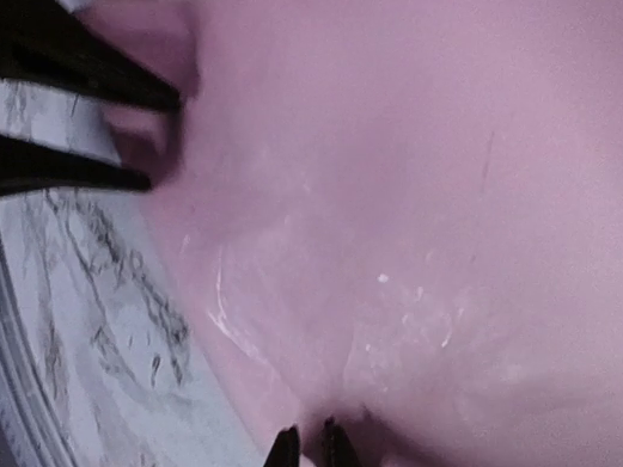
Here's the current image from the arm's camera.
The spot at pixel (609,302) closer than 0.1m to the lens? Format: JSON
=> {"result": true}
The spot at pixel (443,416) closer than 0.04m to the lens? Format: JSON
=> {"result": false}
The spot at pixel (367,87) closer than 0.039m to the lens? Format: JSON
=> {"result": false}
The spot at pixel (37,287) closer than 0.3m to the lens? Format: JSON
=> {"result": true}
